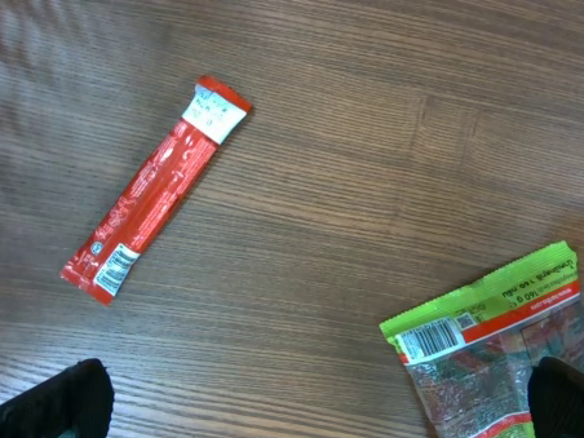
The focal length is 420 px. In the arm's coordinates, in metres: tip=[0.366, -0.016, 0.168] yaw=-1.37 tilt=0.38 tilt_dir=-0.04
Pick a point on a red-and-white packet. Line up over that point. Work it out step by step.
Red-and-white packet: at (96, 270)
Where the gripper would land: (294, 261)
Offset right in the image: about -0.121 m
Offset up in the image: about -0.004 m
Image right, in the arm's axes = (cos(yaw), sin(yaw)) = (cos(-1.37), sin(-1.37)) = (0.199, -0.980)
Image up, in the arm's axes = (-sin(yaw), cos(yaw)) = (0.980, 0.199)
Move = offset right * image right + offset up * image up = -0.121 * (0.199, -0.980) + (-0.004) * (0.980, 0.199) = (-0.028, 0.118) m
Target = tip + move = (0.366, -0.016) + (-0.028, 0.118) = (0.338, 0.102) m
Length of the move = sqrt((-0.028)^2 + 0.118^2) = 0.121 m
Lined up to begin with (within 0.02 m)? 0.121 >= 0.02, so no
